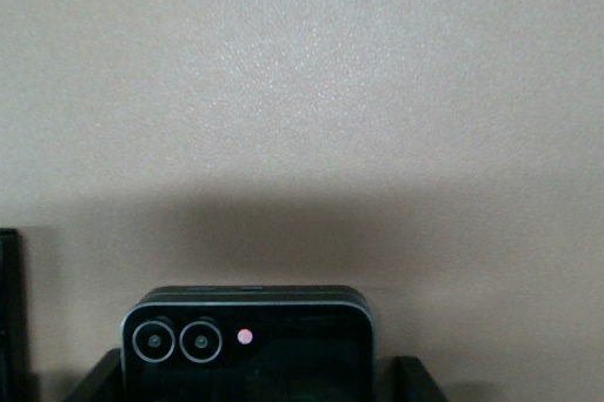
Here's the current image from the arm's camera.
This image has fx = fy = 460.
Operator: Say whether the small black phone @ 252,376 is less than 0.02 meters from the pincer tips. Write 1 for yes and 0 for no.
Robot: 0
